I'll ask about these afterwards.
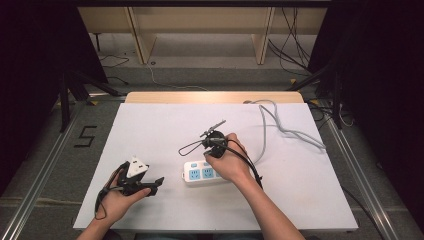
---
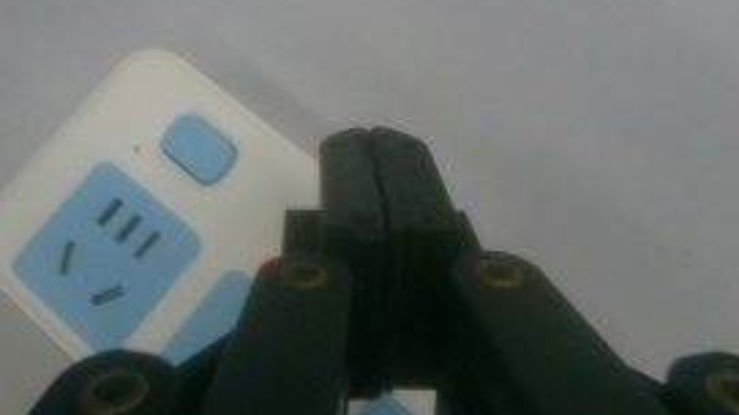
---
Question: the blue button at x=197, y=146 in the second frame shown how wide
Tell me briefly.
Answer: Approximately 1.7 centimetres.

